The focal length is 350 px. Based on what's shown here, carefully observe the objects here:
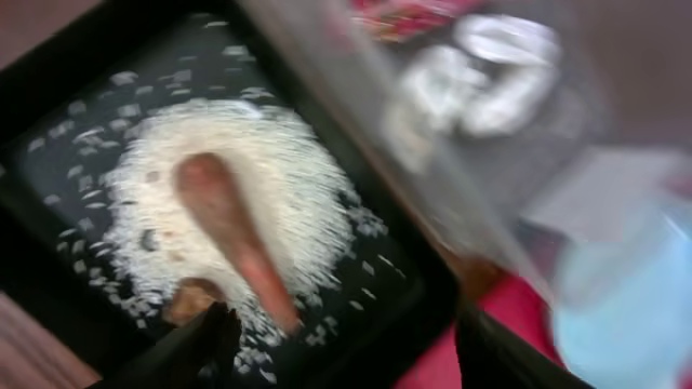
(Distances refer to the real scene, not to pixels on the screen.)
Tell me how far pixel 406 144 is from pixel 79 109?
0.657ft

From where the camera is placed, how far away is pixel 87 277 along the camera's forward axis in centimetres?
21.1

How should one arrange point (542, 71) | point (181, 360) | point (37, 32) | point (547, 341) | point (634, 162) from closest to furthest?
point (181, 360), point (37, 32), point (634, 162), point (542, 71), point (547, 341)

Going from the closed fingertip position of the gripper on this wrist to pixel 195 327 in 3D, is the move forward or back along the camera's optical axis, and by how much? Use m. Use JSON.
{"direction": "back", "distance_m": 0.020}

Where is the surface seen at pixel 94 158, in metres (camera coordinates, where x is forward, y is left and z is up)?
(0.207, 0.150, 0.022)

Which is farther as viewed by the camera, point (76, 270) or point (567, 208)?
point (567, 208)

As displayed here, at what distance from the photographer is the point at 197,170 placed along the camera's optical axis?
0.661ft

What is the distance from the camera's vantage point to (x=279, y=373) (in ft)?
0.804

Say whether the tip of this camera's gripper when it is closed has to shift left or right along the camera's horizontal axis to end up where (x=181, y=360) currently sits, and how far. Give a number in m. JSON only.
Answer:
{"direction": "left", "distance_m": 0.030}

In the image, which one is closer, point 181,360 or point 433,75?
point 181,360

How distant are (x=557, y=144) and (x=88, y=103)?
0.333 metres

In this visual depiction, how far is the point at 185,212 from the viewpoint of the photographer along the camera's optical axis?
217 mm

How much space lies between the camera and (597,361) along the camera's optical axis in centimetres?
31.3

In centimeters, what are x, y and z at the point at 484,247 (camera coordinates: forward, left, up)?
(27.9, -11.1, -4.2)

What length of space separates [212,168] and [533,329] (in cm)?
28.7

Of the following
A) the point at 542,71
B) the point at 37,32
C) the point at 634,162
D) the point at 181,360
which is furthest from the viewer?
the point at 542,71

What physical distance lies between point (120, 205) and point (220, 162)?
0.065 metres

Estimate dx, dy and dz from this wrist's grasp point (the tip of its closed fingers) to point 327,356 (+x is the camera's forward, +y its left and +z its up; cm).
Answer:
(15.7, 1.3, -8.2)

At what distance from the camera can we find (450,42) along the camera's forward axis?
0.249m

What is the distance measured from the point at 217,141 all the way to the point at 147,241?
7.6cm

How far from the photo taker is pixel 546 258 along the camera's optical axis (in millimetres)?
290

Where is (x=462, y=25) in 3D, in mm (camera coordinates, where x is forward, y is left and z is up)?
(243, -81, 119)

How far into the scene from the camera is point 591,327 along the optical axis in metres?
0.308

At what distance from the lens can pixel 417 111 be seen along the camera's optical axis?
23.6 centimetres

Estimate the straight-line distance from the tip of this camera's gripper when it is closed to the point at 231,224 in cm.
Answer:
14.3

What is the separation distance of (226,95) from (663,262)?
0.402m
